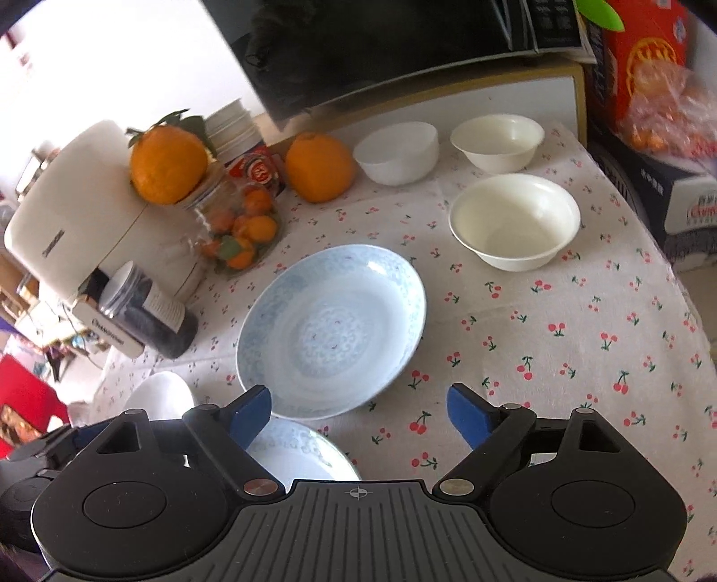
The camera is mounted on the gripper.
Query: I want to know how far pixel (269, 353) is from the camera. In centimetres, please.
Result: 30.2
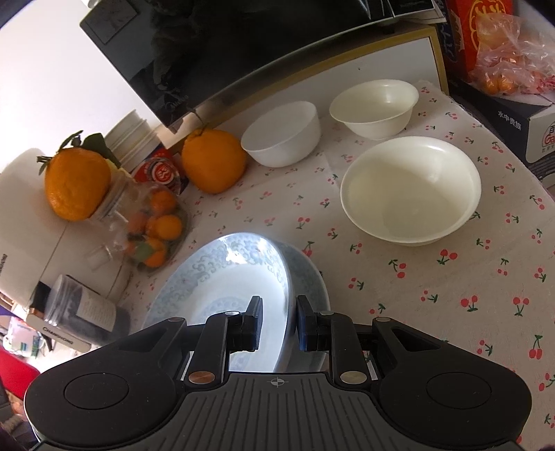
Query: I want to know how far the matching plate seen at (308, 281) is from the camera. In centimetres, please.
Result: 15.3
